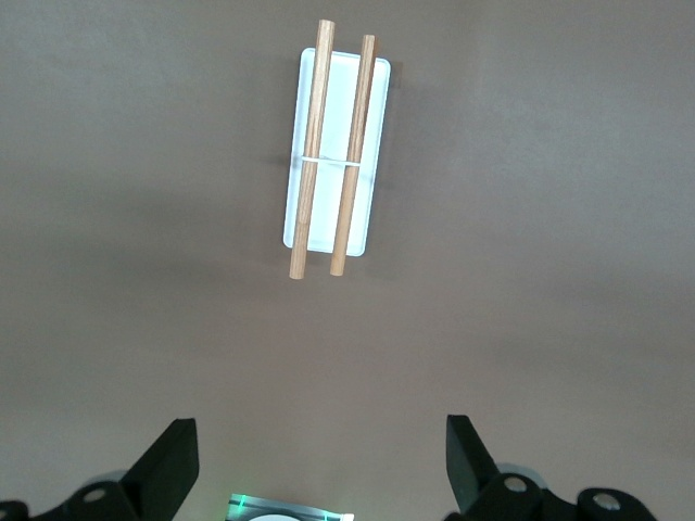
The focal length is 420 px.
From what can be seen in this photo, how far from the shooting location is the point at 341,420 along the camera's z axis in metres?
0.615

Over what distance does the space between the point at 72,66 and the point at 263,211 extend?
0.276 meters

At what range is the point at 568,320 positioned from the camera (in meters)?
0.580

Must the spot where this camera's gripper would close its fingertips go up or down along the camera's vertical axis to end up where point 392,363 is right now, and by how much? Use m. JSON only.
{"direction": "down", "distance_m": 0.076}

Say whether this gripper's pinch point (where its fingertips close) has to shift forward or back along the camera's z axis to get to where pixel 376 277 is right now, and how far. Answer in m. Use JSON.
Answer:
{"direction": "forward", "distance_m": 0.396}

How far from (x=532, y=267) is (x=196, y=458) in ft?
1.674

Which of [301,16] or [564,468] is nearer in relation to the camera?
[301,16]

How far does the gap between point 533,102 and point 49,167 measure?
23.69 inches

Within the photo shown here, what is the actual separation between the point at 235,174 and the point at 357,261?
19.0 cm

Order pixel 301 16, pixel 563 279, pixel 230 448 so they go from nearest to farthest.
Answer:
pixel 301 16 < pixel 563 279 < pixel 230 448

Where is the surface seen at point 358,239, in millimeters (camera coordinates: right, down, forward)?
(10, -33, 540)

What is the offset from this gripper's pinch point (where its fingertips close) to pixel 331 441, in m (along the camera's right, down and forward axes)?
(-0.018, 0.199, 0.459)

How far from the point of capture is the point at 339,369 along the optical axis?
0.594 m

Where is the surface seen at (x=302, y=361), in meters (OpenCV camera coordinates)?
(-0.068, 0.136, 0.590)

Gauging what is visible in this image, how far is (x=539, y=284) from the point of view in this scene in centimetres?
56.6

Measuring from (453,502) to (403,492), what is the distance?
8.2cm

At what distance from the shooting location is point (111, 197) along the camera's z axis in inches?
20.82

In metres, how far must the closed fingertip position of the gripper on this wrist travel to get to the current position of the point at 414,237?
0.406

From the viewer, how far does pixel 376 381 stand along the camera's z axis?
60.0 centimetres

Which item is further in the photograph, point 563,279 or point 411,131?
point 563,279

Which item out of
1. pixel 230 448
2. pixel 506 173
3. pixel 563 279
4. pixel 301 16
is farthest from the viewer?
pixel 230 448

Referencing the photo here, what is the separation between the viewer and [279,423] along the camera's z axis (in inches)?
24.22

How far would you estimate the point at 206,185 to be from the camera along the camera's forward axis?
527 mm

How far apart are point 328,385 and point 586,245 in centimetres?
40.0

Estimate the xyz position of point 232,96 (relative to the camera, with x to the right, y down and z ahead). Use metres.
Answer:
(-0.141, -0.203, 0.501)

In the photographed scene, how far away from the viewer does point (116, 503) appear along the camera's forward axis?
0.329 feet

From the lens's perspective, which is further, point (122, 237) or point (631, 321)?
point (631, 321)
